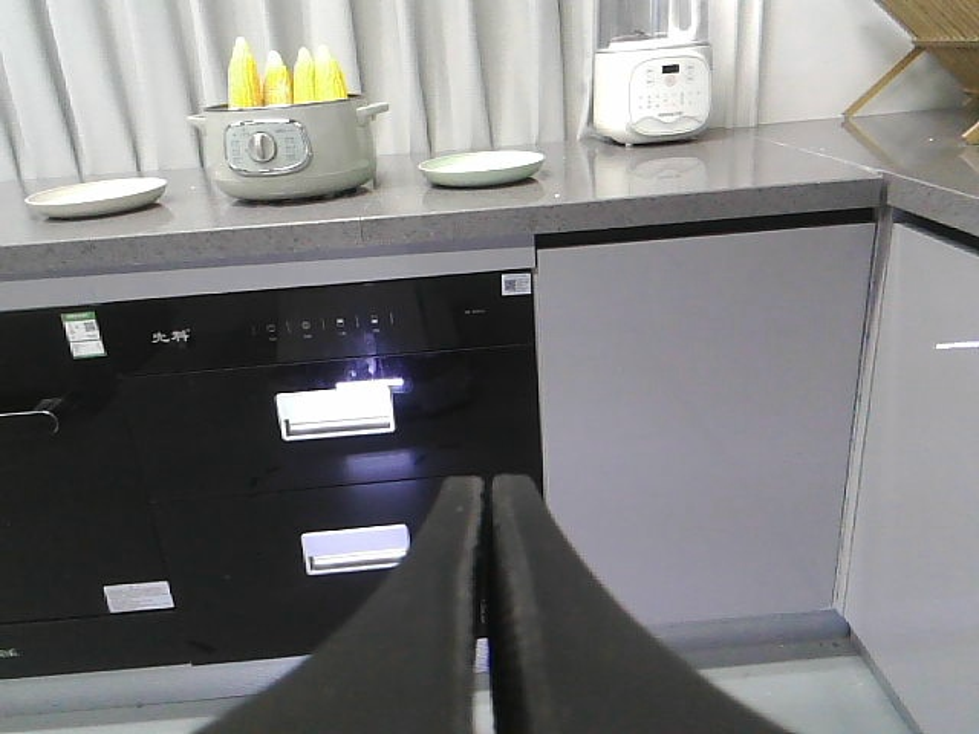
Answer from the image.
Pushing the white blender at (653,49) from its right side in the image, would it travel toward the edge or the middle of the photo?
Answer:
the middle
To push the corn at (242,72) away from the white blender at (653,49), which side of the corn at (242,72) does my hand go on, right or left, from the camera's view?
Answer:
right
